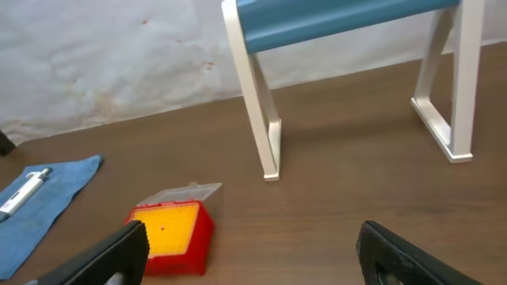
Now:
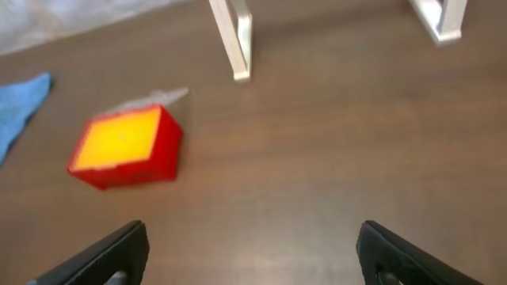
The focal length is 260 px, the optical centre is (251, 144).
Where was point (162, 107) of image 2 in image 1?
[199, 203]
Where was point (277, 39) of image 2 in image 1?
[303, 143]
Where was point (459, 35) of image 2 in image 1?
[470, 155]
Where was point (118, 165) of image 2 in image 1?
[155, 257]
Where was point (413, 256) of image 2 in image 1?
on the gripper
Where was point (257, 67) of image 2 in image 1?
[285, 168]
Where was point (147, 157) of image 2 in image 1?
[184, 252]
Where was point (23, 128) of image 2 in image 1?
[68, 204]
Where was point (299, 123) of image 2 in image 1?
[324, 228]
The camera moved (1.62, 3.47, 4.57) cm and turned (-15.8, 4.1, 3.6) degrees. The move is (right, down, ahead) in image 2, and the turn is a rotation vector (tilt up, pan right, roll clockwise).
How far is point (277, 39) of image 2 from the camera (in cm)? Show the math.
Match in image 1: (303, 143)
Lens distortion: small
With the camera's turn undone = (303, 143) rotated by (15.8, -4.1, -3.6) degrees = (283, 67)
Shift in y = 67 - 39 = 28 px
Pixels from centre = 67 - 144 = -77 px
Depth = (focal length * move down - pixels from centre * move ahead) / shift = (260 * 3.47 - (-77) * 4.57) / 28 = (902.2 - (-351.89)) / 28 = 1254.09 / 28 = 44.8 cm
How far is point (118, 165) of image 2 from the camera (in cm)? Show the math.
Match in image 1: (155, 257)
Lens distortion: small
With the camera's turn undone = (155, 257) rotated by (15.8, -4.1, -3.6) degrees = (147, 187)
Shift in x = 147 - 118 = 29 px
Pixels from centre = 147 - 251 = -104 px
Depth = (focal length * move right - pixels from centre * move ahead) / shift = (260 * 1.62 - (-104) * 4.57) / 29 = (421.2 - (-475.28)) / 29 = 896.48 / 29 = 30.9 cm
